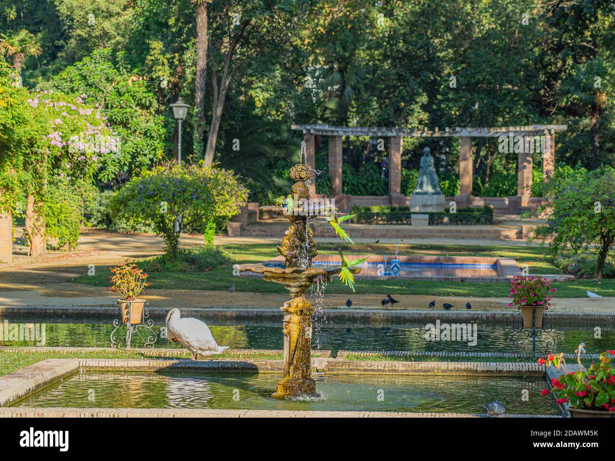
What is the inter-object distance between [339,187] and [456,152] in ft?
34.6

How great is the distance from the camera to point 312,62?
4728cm

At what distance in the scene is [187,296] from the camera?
1777 centimetres

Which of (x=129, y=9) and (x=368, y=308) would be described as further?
(x=129, y=9)

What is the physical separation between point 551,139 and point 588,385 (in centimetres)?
3571

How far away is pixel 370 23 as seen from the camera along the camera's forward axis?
46744 millimetres

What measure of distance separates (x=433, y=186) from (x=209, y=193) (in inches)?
769

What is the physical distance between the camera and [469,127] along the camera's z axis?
1671 inches

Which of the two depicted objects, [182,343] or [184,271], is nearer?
[182,343]

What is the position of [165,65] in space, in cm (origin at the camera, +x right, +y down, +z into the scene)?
(-601, -700, 3592)

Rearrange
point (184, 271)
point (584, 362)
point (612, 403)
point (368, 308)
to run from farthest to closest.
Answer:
point (184, 271), point (368, 308), point (584, 362), point (612, 403)

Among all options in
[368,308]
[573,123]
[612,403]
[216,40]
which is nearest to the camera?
[612,403]

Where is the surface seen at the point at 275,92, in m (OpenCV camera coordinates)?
(-1.41, -6.06, 37.25)

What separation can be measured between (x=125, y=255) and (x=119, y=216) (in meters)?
1.20

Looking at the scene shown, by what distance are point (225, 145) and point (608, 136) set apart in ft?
65.9

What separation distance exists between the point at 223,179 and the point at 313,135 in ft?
62.4

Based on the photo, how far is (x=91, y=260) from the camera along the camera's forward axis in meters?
24.2

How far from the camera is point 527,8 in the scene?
43.7 meters

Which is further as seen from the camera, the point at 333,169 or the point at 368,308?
the point at 333,169

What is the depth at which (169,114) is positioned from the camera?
3657cm

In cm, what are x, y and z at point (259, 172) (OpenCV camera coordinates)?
(-232, -283, 4107)

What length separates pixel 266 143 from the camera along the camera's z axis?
1654 inches
